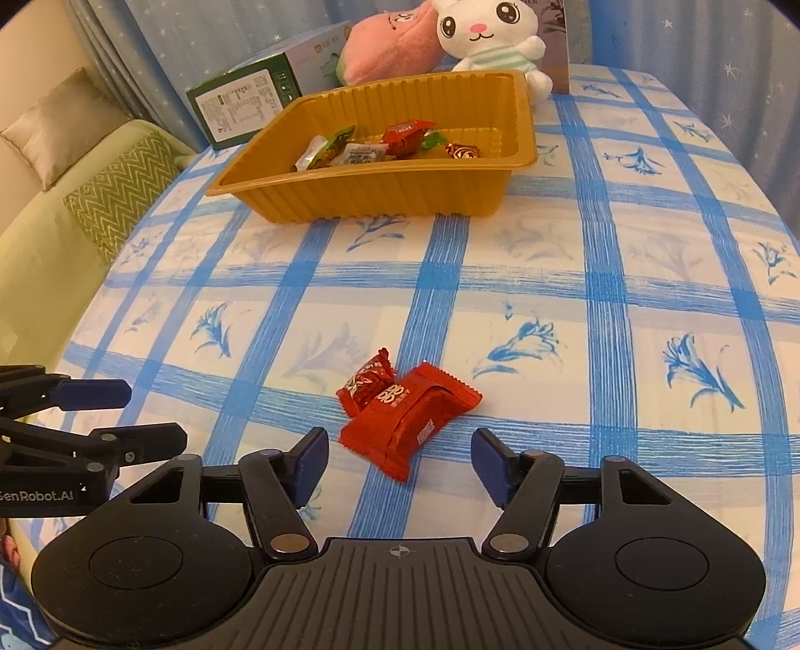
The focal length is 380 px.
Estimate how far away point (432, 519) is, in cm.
17.3
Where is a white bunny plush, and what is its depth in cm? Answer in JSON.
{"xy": [493, 34], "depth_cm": 29.2}
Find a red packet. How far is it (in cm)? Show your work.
Position in the image: (415, 407)
Opposite edges: (369, 459), (448, 374)
Apparent span = sqrt((448 - 369)^2 + (459 - 374)^2) = 116 px
Actual span: about 6.1 cm
Depth = focal length * actual span / apparent span = 380 * 6.1 / 116 = 20.0 cm
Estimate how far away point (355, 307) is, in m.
0.26
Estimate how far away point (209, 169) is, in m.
0.48
